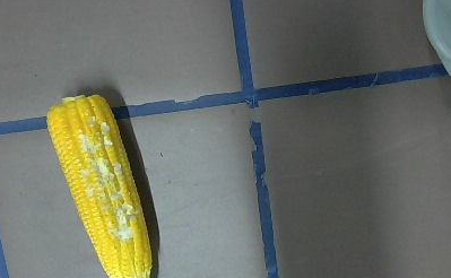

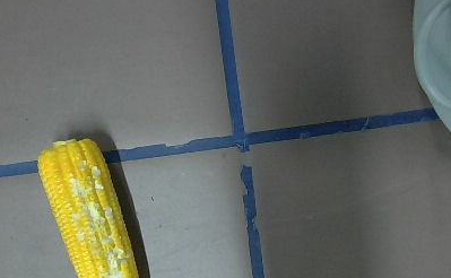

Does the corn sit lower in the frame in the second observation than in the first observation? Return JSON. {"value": "yes"}
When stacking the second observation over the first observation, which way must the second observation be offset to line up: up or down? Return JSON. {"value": "up"}
